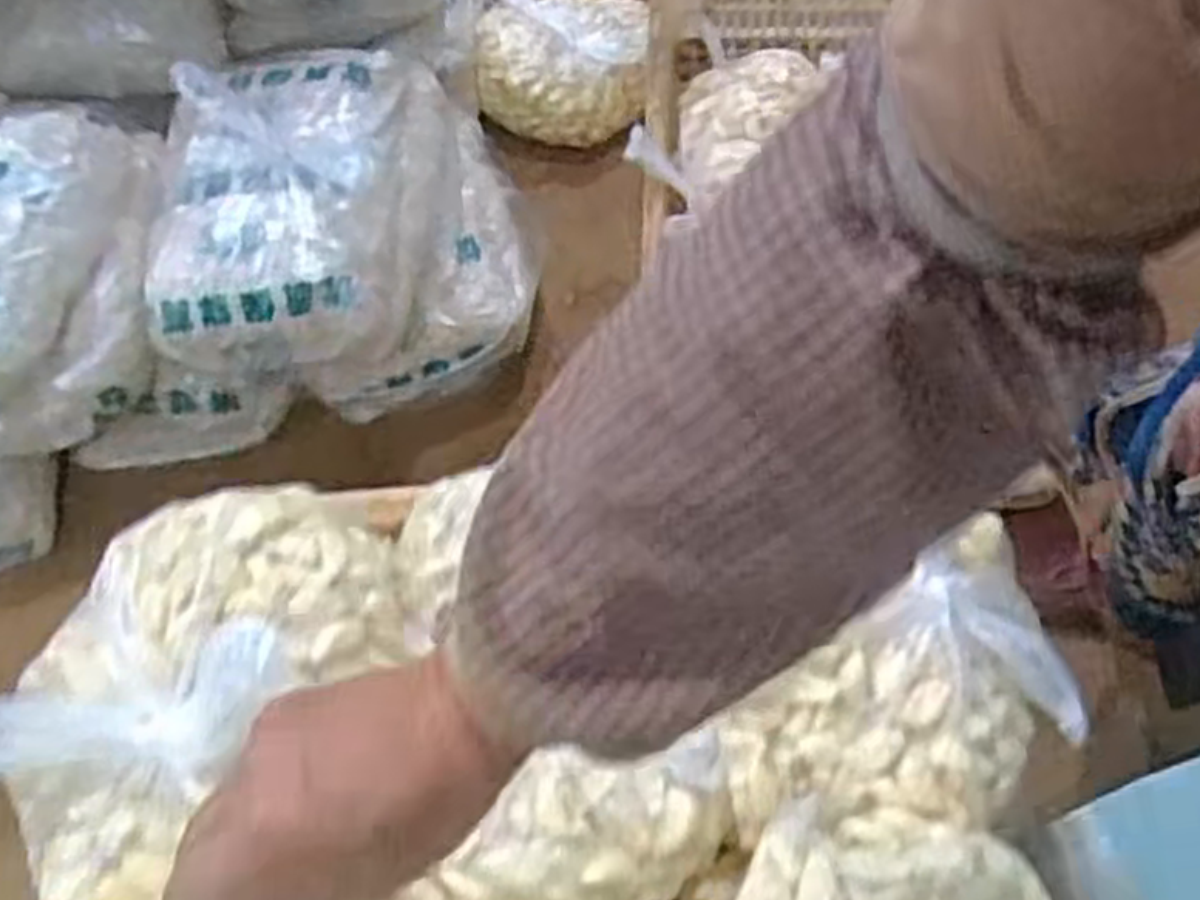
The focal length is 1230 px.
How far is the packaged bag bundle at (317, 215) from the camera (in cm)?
107.8
